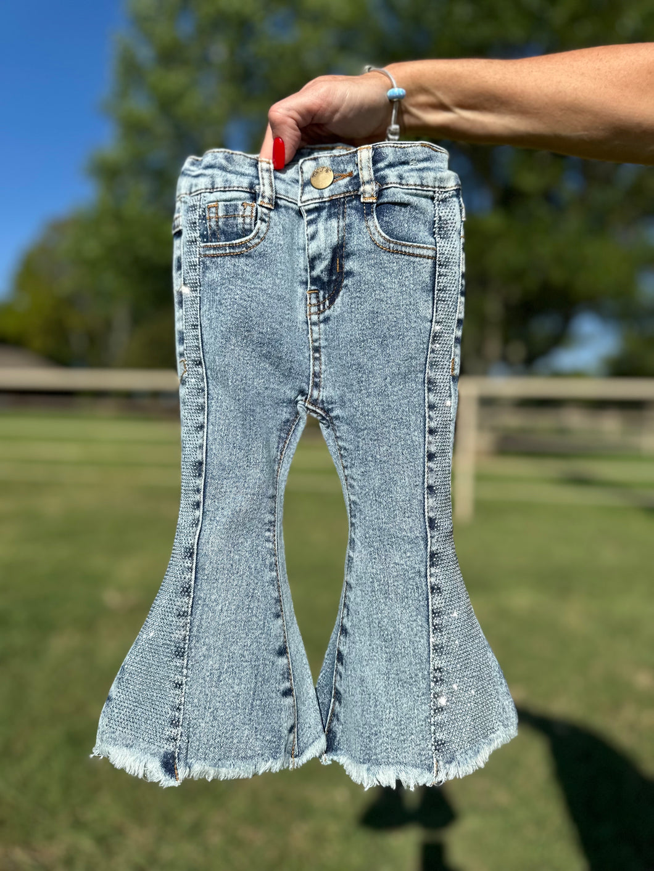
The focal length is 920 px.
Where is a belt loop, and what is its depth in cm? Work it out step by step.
Pixel: (366, 173)
Edge pixels: (364, 145), (369, 201)
Span in the image = sqrt((369 - 364)^2 + (201 - 145)^2) = 56 px
True span ≈ 4.3 cm
Depth = focal length * true span / span in the image = 920 * 4.3 / 56 = 70.6 cm
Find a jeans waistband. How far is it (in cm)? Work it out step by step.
Pixel: (308, 159)
Edge pixels: (179, 177), (455, 172)
Span in the image = sqrt((455 - 179)^2 + (177 - 172)^2) = 276 px
True span ≈ 21.5 cm
Depth = focal length * true span / span in the image = 920 * 21.5 / 276 = 71.7 cm
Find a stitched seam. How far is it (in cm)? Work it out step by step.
Pixel: (200, 527)
Edge pixels: (178, 780), (195, 213)
Span in the image = sqrt((195 - 178)^2 + (780 - 213)^2) = 567 px
True span ≈ 43.2 cm
Depth = focal length * true span / span in the image = 920 * 43.2 / 567 = 70.1 cm
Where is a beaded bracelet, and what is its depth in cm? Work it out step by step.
Pixel: (393, 99)
Edge pixels: (382, 66), (398, 139)
Span in the image = sqrt((398 - 382)^2 + (139 - 66)^2) = 75 px
True span ≈ 6.3 cm
Depth = focal length * true span / span in the image = 920 * 6.3 / 75 = 77.3 cm
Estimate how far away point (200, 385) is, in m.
0.734
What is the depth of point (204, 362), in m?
0.731
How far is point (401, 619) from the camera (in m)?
0.717
